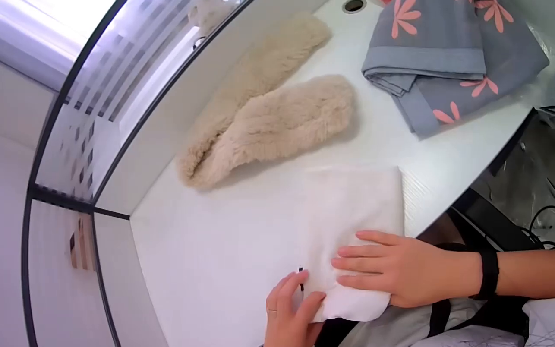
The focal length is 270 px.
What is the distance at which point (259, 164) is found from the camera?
1.552ft

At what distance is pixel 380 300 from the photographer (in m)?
0.277

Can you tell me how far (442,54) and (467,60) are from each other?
0.136 feet

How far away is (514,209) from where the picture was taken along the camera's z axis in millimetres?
719

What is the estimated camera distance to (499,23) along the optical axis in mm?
248

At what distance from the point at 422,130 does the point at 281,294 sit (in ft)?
1.004

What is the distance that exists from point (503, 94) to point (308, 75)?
13.47 inches

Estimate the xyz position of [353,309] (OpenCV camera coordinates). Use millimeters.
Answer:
(92, 170, 290)

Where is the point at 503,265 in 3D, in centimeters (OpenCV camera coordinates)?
(26.0, 10.9, 21.0)

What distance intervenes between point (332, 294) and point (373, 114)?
0.911ft

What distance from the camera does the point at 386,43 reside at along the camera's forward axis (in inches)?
14.44

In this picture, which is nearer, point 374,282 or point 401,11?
point 374,282

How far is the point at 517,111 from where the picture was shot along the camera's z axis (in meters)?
0.251

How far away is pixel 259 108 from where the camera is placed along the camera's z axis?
46.5cm

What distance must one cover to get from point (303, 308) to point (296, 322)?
23 millimetres

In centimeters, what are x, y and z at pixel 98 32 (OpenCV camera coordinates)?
(-32.8, -25.1, 34.6)

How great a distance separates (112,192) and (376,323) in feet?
2.859

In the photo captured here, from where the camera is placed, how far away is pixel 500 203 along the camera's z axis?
0.809 m

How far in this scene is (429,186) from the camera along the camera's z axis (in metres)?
0.322
